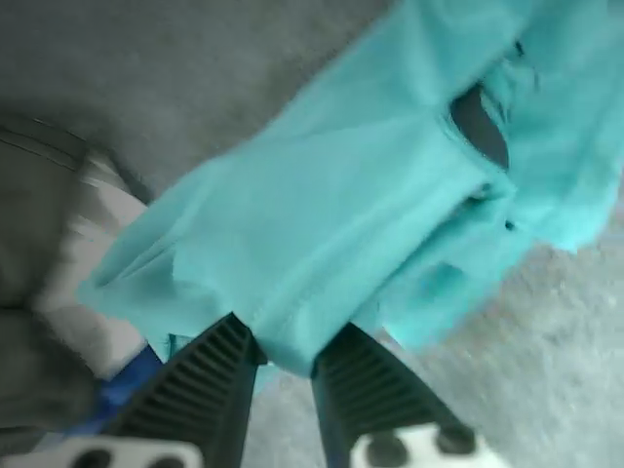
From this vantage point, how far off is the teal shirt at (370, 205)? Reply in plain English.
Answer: I'd estimate 12.2 cm.
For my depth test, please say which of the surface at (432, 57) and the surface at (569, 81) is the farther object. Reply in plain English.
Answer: That's the surface at (569, 81).
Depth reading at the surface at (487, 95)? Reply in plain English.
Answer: The surface at (487, 95) sits about 16.6 cm away.
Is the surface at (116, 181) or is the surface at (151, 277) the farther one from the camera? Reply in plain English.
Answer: That's the surface at (116, 181).
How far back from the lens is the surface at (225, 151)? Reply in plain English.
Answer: The camera is 25.6 cm from the surface at (225, 151).
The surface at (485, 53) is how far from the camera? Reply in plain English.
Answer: About 15.1 cm.
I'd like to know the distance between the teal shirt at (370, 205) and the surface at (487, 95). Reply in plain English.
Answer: I'd say 8.0 cm.
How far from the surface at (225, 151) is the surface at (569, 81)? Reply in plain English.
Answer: My estimate is 17.3 cm.
